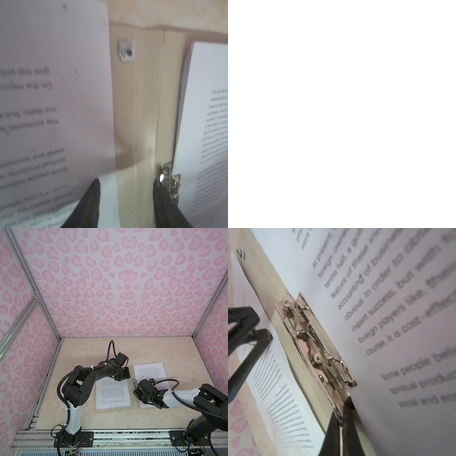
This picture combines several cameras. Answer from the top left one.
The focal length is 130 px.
Prompt: Say the move that gets the fingers lined up with the sheet at pixel (27, 88). [inches] Return JSON. Use signs: + is right and up.
Response: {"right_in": -2.0, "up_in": 2.7}

